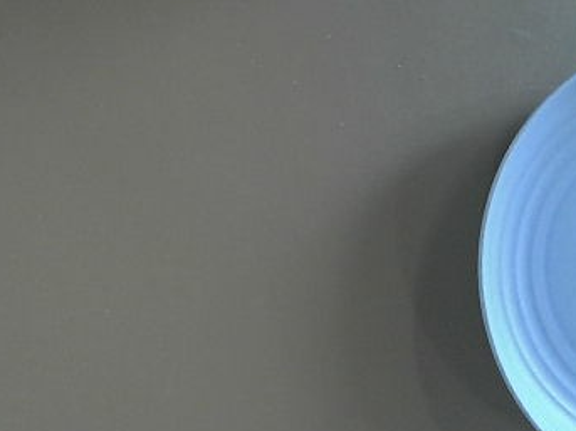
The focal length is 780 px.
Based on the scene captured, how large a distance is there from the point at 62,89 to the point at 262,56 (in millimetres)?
98

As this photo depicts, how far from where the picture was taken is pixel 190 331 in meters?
0.371

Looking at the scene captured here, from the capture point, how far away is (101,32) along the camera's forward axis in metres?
0.368

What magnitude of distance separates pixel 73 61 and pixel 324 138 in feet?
0.418

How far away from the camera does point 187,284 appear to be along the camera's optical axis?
14.63 inches

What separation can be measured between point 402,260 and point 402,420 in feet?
0.253

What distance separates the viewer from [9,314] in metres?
0.358

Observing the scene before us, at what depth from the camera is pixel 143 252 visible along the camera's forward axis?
0.369 m

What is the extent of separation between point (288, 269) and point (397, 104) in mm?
98

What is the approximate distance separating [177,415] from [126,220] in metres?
0.095

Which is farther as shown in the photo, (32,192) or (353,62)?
(353,62)

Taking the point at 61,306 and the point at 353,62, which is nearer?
the point at 61,306

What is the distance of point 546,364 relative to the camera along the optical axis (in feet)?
1.278

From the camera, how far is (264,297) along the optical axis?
0.378 metres

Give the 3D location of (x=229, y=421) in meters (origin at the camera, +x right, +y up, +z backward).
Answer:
(-0.028, -0.098, -0.373)

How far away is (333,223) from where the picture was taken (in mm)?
384

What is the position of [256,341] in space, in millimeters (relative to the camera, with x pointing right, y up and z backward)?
(-15, -60, -376)

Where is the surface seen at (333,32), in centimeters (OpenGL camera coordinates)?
(2.2, 9.0, -38.6)

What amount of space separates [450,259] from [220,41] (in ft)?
0.512

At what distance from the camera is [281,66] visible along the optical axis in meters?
0.382
